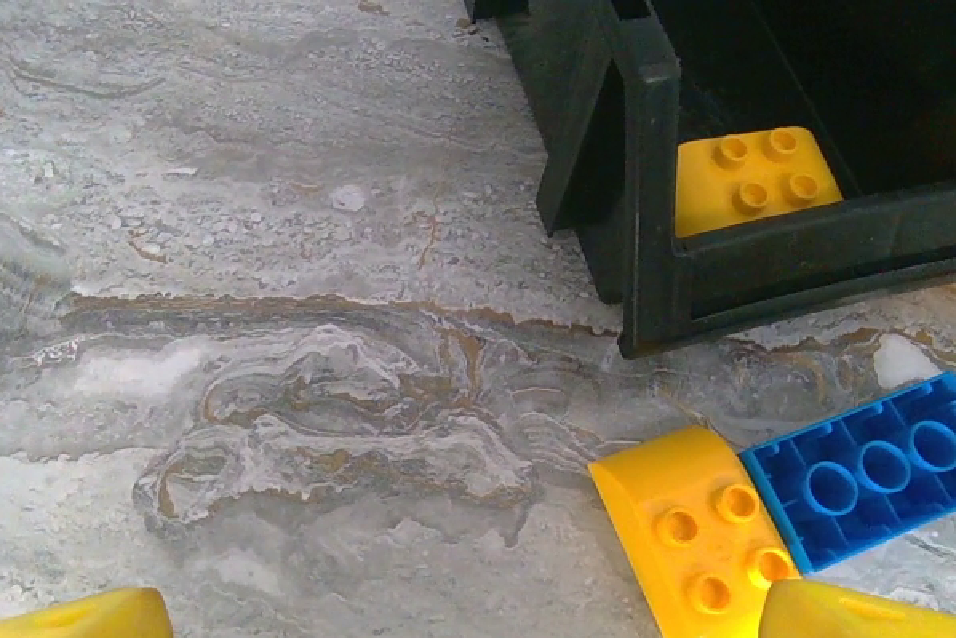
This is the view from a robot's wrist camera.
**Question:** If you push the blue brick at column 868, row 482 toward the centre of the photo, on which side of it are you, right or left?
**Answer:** right

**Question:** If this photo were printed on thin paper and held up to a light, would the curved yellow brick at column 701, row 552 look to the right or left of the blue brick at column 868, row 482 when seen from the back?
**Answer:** right

